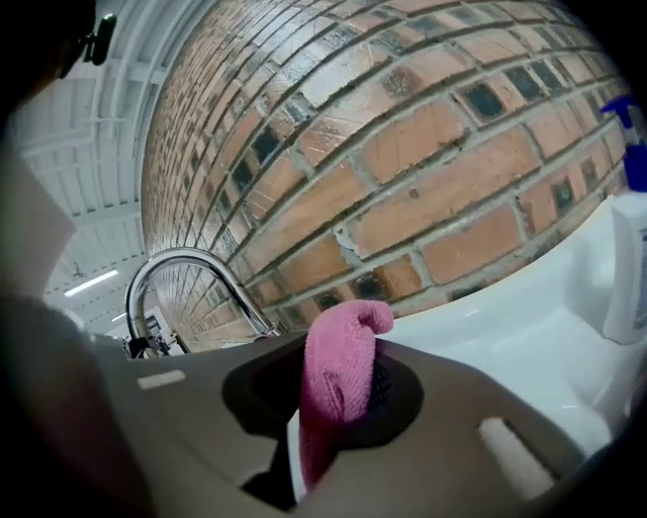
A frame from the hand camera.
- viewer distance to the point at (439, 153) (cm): 10
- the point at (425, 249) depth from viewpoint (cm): 14
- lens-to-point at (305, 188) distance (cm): 17
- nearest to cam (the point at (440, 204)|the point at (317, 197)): point at (440, 204)
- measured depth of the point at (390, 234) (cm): 15
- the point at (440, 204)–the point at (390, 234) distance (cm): 6
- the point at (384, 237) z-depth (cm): 15
